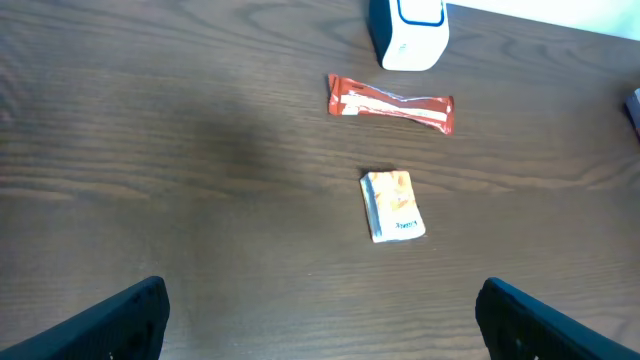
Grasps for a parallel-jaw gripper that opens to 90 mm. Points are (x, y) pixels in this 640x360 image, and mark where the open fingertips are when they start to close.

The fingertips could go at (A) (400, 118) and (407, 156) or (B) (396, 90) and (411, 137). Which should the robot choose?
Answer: B

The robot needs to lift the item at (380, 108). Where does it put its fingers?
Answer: [[390, 91], [398, 133]]

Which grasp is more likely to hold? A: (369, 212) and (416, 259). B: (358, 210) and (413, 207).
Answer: B

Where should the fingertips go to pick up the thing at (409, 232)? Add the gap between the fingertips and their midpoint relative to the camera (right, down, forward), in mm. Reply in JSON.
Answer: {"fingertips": [[350, 210], [416, 192]], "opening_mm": 88, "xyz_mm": [70, 23, 365]}

